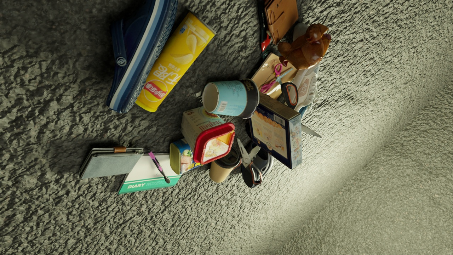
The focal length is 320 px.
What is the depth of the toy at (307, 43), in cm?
86.7
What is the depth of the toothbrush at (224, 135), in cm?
101.2
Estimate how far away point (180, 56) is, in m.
0.635
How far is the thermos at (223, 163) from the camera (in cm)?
108.2
